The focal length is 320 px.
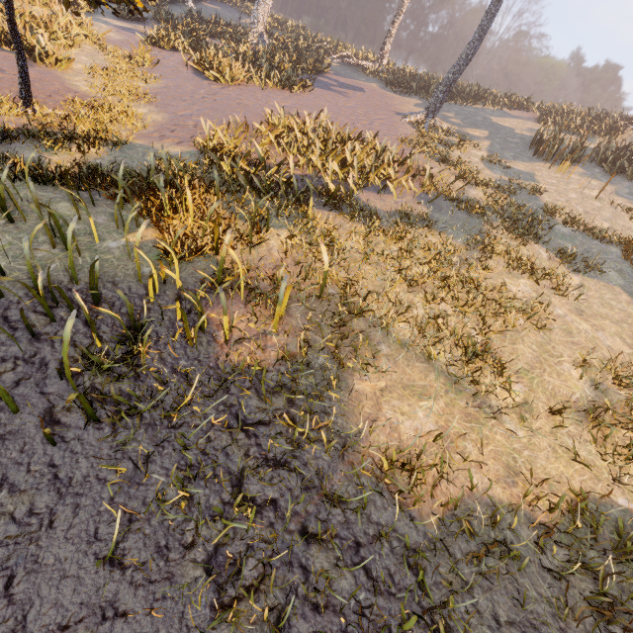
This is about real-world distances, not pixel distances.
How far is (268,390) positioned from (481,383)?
3.22 metres

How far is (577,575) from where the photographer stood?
3.11 m

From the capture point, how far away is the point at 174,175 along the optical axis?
751 cm

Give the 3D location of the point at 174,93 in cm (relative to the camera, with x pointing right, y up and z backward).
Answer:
(-603, 948, -1345)

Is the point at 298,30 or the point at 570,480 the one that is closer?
the point at 570,480

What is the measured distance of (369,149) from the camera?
454 inches

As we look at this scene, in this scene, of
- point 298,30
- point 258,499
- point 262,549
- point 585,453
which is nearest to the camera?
point 262,549

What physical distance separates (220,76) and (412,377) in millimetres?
16236

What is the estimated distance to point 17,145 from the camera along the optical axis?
7414mm

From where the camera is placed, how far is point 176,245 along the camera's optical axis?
593cm

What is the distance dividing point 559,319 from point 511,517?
15.8 ft

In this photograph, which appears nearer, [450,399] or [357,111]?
[450,399]

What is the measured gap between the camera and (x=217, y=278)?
18.2 feet

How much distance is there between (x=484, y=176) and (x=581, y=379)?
10.3m

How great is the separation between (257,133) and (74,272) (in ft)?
29.9

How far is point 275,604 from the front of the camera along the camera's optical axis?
2.71 metres

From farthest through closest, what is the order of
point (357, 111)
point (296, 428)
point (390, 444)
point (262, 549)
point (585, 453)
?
point (357, 111) → point (585, 453) → point (390, 444) → point (296, 428) → point (262, 549)

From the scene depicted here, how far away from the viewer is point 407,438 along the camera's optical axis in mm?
4094

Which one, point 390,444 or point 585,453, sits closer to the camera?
point 390,444

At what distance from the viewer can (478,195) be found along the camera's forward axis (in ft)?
37.2

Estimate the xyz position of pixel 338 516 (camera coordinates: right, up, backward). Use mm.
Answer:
(232, -2084, -3293)

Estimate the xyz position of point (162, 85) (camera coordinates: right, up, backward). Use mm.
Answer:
(-6777, 10176, -13945)

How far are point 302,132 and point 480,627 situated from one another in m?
14.1
